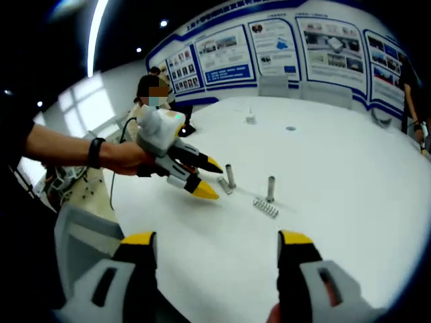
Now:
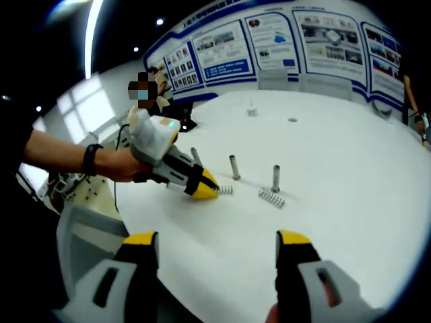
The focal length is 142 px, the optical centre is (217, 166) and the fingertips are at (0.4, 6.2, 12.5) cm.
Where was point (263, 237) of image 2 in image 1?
[258, 244]
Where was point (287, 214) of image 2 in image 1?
[281, 223]
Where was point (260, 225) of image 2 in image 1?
[256, 232]
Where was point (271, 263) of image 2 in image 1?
[272, 264]
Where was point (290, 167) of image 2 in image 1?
[286, 177]
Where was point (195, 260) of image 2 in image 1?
[192, 263]
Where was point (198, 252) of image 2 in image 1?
[196, 255]
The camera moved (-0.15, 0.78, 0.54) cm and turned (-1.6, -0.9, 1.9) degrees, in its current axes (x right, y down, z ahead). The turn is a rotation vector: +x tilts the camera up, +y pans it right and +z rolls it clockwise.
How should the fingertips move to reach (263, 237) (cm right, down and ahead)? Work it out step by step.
Match in image 1: (258, 244)
Lens distortion: too large to triangulate
Depth by eye ≈ 18.7 cm
Right of the camera ≈ 6.9 cm
Down from the camera ≈ 10.8 cm
Offset = (right, down, depth) - fingertips = (6.9, 10.8, 18.7) - (0.4, 6.2, 12.5) = (6.5, 4.6, 6.2) cm
If I closed now, would that point be between the fingertips? no
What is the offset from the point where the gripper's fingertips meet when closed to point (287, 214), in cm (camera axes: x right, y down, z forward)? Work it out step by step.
Match in image 1: (281, 223)
Lens distortion: too large to triangulate
Depth by eye ≈ 20.5 cm
Right of the camera ≈ 11.6 cm
Down from the camera ≈ 7.9 cm
Offset = (right, down, depth) - fingertips = (11.6, 7.9, 20.5) - (0.4, 6.2, 12.5) = (11.2, 1.7, 8.0) cm
If I closed now, would that point be between the fingertips? no
